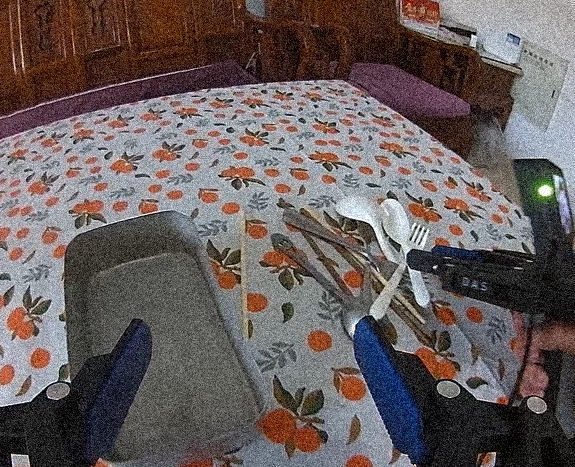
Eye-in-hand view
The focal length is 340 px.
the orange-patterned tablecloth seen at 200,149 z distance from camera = 493 mm.
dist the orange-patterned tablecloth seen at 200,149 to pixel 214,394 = 373 mm.
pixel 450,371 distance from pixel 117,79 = 1359 mm.
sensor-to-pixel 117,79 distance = 1086 mm.
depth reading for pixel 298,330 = 282 mm.
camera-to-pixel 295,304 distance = 303 mm.
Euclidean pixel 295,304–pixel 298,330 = 28 mm.
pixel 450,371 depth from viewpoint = 258 mm.
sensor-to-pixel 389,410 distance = 78 mm.
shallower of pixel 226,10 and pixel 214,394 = Pixel 214,394.
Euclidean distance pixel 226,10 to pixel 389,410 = 1449 mm.
